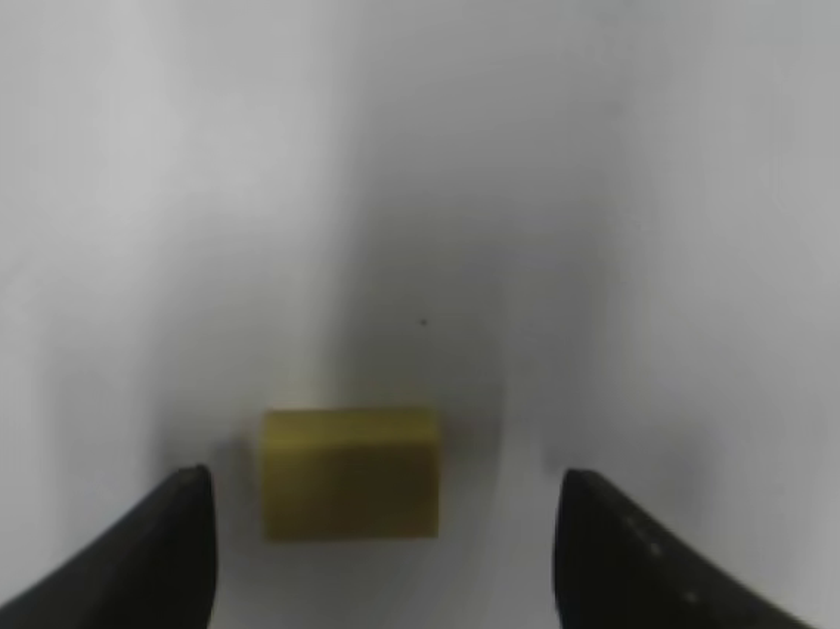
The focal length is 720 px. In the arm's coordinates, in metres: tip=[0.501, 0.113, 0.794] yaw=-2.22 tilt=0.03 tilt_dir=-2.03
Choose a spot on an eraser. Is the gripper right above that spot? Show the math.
Eraser: pixel (349, 473)
Where the gripper would land: (382, 515)
Offset right in the image ≈ -0.005 m
Offset up in the image ≈ 0.009 m
Image right, in the arm's axes = (cos(yaw), sin(yaw)) = (cos(-2.22), sin(-2.22)) = (-0.605, -0.797)
Image up, in the arm's axes = (-sin(yaw), cos(yaw)) = (0.797, -0.605)
Move = offset right × image right + offset up × image up = -0.005 × (-0.605, -0.797) + 0.009 × (0.797, -0.605) = (0.010, -0.001) m
Goal = tip + move = (0.501, 0.113) + (0.010, -0.001) = (0.511, 0.112) m
Length of the move = √(0.010² + (-0.001)²) = 0.010 m
Lined up (within 0.02 m)? 0.010 < 0.02, so yes
